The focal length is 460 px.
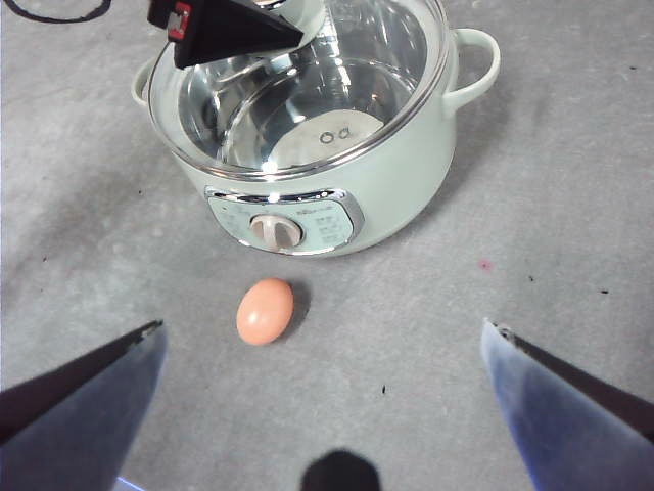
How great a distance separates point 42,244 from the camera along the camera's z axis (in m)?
0.51

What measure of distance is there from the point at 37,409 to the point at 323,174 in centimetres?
24.3

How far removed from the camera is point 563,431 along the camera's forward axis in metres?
0.10

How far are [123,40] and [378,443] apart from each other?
642 millimetres

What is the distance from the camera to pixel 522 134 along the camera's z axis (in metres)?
0.44

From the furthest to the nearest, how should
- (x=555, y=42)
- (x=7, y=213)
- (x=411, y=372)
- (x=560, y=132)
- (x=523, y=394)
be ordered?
(x=7, y=213), (x=555, y=42), (x=560, y=132), (x=411, y=372), (x=523, y=394)

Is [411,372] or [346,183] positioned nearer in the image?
[346,183]

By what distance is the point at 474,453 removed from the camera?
322 millimetres

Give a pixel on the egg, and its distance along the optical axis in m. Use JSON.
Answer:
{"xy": [264, 312], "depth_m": 0.371}

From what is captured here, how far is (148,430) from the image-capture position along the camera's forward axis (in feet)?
1.25

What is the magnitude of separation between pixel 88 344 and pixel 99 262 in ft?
0.29

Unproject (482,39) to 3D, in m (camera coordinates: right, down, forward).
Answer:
(0.108, -0.150, 0.340)

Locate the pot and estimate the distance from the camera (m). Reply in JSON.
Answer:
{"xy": [409, 195], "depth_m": 0.364}

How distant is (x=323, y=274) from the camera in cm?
41.5

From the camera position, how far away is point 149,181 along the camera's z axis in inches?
20.38

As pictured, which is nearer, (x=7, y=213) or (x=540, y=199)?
(x=540, y=199)

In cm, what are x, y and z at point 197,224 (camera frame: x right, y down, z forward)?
(-14.1, -2.0, 47.4)

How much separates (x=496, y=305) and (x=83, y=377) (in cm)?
32.9

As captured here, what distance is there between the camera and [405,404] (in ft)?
1.14
